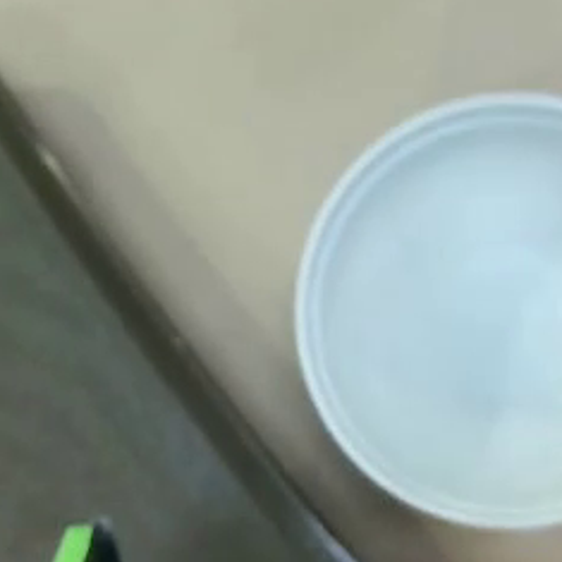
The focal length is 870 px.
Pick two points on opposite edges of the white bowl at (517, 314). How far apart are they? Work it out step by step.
Physical size ~ 11.5 cm
Edge pixels: (512, 94), (512, 527)
Apparent size = 527 - 94 = 433 px
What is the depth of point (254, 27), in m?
0.296
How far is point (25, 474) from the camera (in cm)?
26.9
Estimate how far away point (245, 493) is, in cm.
25.7
